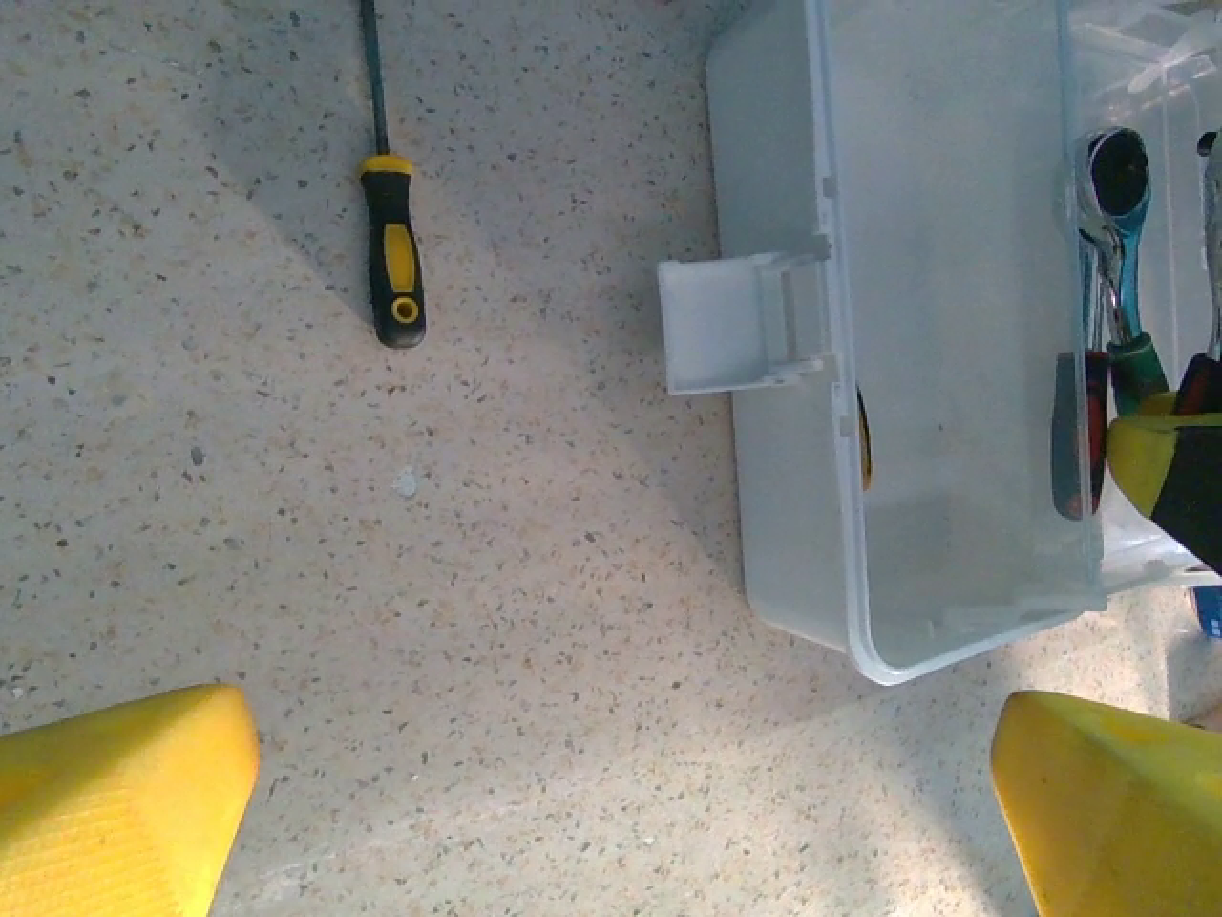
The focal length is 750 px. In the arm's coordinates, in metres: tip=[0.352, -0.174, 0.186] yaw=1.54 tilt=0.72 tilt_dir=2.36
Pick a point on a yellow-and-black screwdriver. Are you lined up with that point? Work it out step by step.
Yellow-and-black screwdriver: pixel (396, 291)
Going straight down, the gripper lands at: (354, 573)
Error right in the picture ≈ 0.008 m
Error up in the picture ≈ 0.090 m
Picture right, in the arm's axes = (cos(yaw), sin(yaw)) = (cos(1.54), sin(1.54)) = (0.031, 1.000)
Picture up, in the arm's axes = (-sin(yaw), cos(yaw)) = (-1.000, 0.031)
Move = error right × picture right + error up × picture up = 0.008 × (0.031, 1.000) + 0.090 × (-1.000, 0.031) = (-0.090, 0.011) m
Goal = tip + move = (0.352, -0.174) + (-0.090, 0.011) = (0.262, -0.163) m
Length of the move = √((-0.090)² + 0.011²) = 0.091 m
Lined up (within 0.02 m)? 0.091 ≥ 0.02, so no
